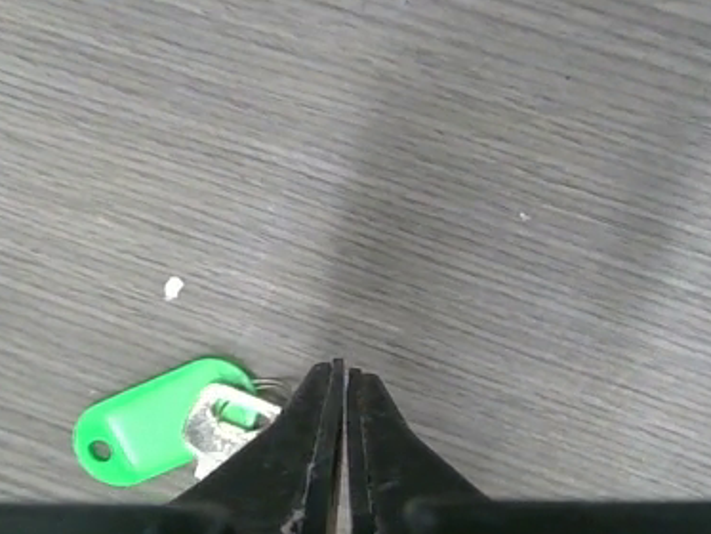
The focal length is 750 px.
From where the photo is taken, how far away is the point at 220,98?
168 mm

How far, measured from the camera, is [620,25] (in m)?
0.157

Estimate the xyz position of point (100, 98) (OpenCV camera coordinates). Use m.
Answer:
(-0.058, -0.038, 0.171)

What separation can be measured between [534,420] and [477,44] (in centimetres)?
8.4

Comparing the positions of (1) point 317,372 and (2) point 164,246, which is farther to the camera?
(2) point 164,246

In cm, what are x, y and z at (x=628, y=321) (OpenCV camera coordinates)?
(6.0, 1.2, 16.4)

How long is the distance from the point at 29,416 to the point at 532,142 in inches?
5.39

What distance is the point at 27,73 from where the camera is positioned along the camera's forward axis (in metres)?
0.172

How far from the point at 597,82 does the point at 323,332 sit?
81 millimetres

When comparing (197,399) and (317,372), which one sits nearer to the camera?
(317,372)

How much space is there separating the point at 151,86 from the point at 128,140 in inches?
0.52

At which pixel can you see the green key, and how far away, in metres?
(147, 422), 0.177 metres

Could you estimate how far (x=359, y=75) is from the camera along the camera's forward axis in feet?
0.537

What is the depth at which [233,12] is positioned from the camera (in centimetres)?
16.5

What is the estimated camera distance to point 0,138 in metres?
0.175

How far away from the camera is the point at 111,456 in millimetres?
180

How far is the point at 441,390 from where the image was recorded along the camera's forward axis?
0.171m

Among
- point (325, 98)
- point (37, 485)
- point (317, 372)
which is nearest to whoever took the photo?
point (317, 372)
